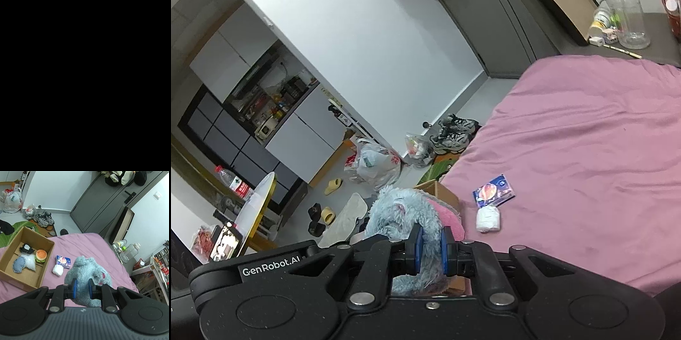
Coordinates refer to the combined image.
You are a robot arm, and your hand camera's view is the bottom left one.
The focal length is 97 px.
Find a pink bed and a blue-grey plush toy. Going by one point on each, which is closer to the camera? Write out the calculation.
Pink bed: pixel (86, 247), depth ≈ 59.9 cm
Blue-grey plush toy: pixel (88, 269), depth ≈ 15.3 cm
Compare the depths: 15.3 < 59.9
Closer: blue-grey plush toy
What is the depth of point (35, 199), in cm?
98.2
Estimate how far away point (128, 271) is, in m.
0.827
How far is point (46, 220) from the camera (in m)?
1.096
